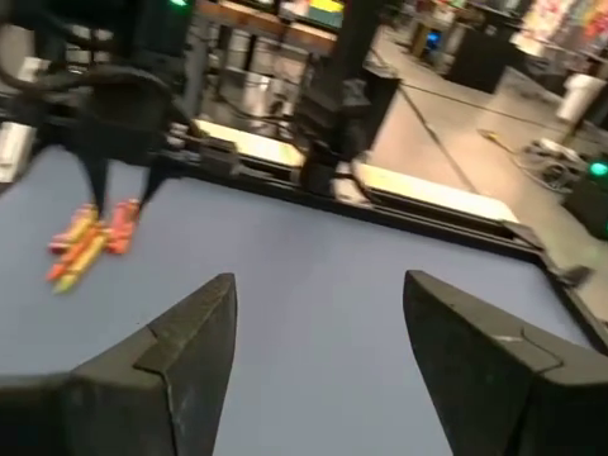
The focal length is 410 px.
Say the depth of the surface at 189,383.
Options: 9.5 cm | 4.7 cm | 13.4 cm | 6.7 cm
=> 6.7 cm
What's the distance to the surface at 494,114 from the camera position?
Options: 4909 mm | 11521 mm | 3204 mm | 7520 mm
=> 4909 mm
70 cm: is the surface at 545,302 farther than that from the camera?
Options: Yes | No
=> No
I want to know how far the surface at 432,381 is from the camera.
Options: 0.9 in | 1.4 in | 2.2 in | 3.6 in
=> 3.6 in
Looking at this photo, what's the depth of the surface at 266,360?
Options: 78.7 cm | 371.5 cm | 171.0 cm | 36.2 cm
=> 36.2 cm
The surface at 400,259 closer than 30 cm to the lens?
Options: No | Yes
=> No
